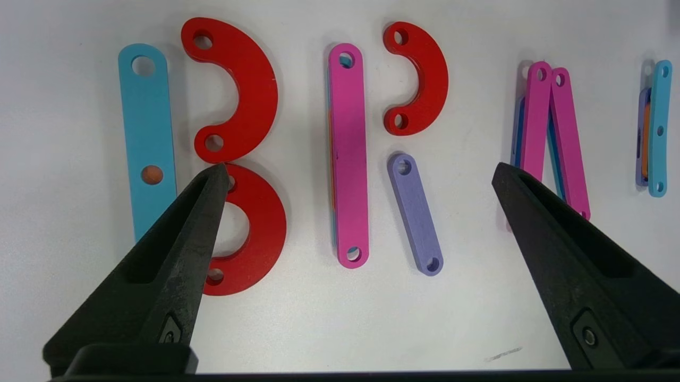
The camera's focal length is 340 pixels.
true distance the point at (619, 183) to the point at (470, 127):
0.18 meters
true distance the point at (458, 147) to the point at (418, 104):
0.05 meters
true distance the point at (321, 70) to the point at (330, 246):
0.11 meters
distance from camera to the point at (330, 246):
0.21 meters
measured depth of the point at (619, 183):
0.31 meters
